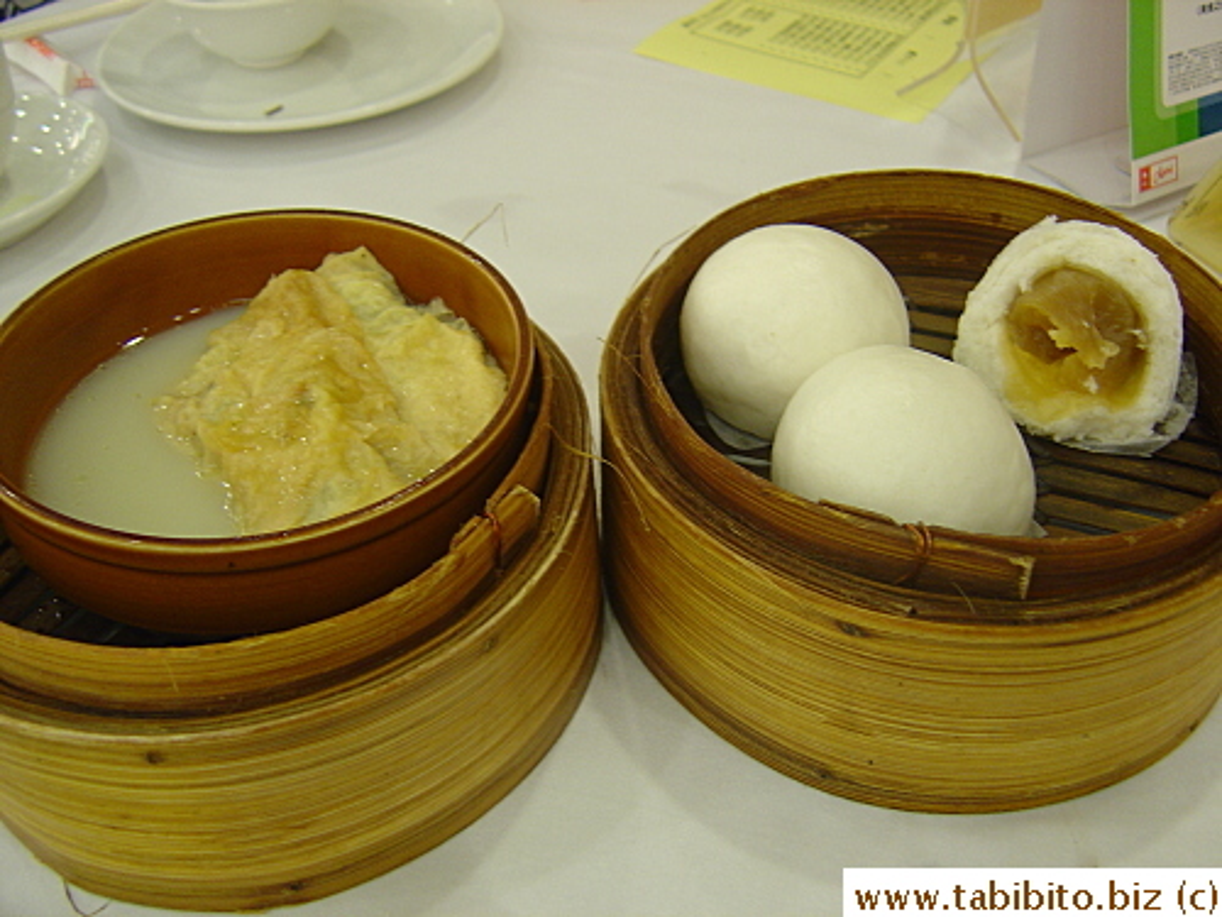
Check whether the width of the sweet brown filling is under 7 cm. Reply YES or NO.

YES

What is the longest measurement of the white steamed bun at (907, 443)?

about 6.2 cm

